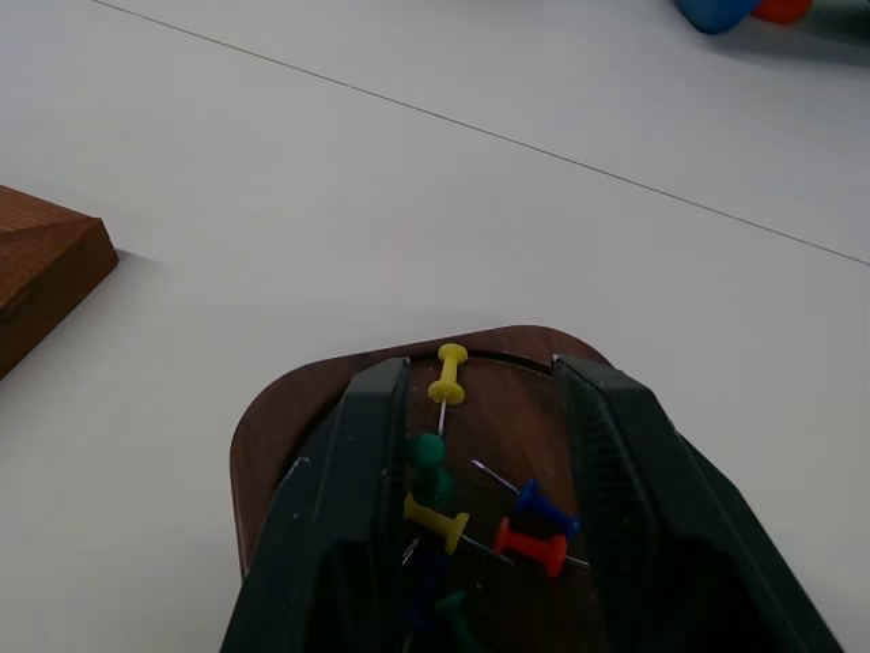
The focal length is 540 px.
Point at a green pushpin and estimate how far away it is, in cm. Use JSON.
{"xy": [432, 483], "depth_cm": 11.0}
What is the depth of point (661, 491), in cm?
6.1
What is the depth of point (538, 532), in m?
0.11
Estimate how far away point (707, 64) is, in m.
0.28
